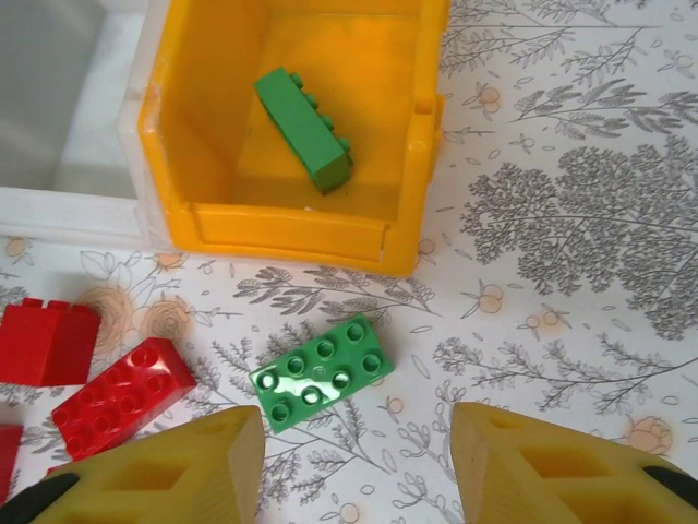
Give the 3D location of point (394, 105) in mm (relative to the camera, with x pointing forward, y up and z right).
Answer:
(248, 91, 25)

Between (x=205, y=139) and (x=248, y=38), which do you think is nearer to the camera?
(x=205, y=139)

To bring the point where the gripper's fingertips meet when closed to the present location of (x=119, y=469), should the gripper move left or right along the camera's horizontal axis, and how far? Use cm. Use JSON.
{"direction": "left", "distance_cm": 3.7}

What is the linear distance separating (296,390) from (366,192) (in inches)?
4.38

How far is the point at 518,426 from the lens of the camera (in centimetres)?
7.7

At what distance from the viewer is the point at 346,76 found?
0.841 feet

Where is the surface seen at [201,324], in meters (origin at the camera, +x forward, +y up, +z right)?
(0.235, -0.035, -0.083)

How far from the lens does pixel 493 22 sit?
10.08 inches

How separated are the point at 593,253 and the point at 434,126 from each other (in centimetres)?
11.7

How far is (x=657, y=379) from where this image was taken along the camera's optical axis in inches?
7.88

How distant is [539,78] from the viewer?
24.4cm

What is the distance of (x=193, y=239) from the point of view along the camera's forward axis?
206 mm

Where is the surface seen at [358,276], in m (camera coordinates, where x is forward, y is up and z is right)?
(0.230, -0.008, 0.003)

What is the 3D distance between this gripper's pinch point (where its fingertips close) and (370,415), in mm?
126

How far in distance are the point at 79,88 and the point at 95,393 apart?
198mm

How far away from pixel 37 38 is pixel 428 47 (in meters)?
0.230

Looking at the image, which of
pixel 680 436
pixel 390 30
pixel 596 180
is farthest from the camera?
pixel 390 30

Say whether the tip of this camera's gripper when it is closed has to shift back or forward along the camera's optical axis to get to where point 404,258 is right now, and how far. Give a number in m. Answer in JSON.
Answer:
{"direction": "forward", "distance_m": 0.099}

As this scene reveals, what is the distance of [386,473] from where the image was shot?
20.5 cm

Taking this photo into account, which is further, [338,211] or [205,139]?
[338,211]

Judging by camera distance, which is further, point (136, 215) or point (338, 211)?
point (338, 211)

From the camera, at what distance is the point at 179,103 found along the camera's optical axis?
18.7 centimetres

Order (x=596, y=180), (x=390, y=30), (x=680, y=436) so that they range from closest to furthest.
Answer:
(x=680, y=436), (x=596, y=180), (x=390, y=30)

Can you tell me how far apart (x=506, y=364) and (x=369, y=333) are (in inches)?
2.79

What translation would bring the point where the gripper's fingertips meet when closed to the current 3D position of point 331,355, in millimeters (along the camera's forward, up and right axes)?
(105, -8, -11)

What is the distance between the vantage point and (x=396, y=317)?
0.729 ft

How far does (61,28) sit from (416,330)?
0.280 meters
